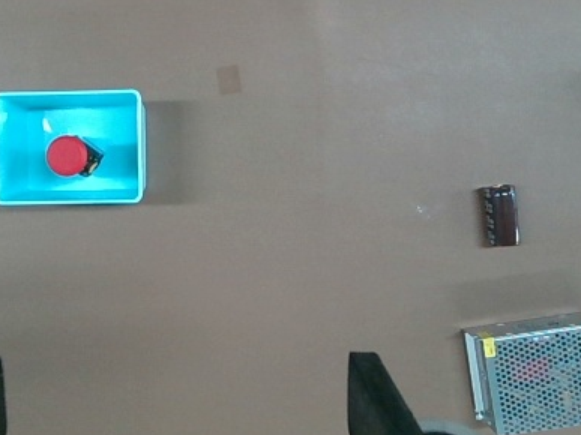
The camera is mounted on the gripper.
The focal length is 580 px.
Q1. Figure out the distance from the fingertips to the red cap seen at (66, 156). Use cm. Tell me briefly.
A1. Roughly 40.7 centimeters.

